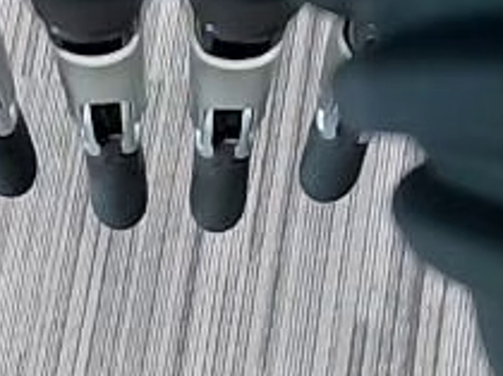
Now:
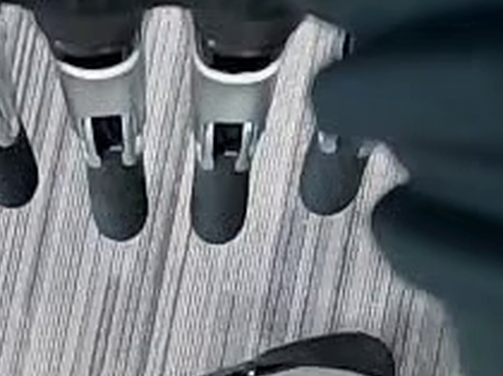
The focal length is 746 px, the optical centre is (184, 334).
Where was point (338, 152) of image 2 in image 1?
on the gripper
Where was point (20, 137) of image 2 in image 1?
on the gripper
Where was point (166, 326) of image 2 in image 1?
[429, 373]
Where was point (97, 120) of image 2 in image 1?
on the gripper
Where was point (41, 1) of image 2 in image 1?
on the gripper
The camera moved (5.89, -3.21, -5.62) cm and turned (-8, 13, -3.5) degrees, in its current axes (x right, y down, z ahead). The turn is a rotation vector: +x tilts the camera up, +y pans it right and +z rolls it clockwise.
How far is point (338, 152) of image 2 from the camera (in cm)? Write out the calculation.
In image 1: it moves with the camera, so can't triangulate
Estimated depth ≈ 21.8 cm
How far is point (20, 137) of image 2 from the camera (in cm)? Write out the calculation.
In image 1: it moves with the camera, so can't triangulate
Estimated depth ≈ 16.6 cm
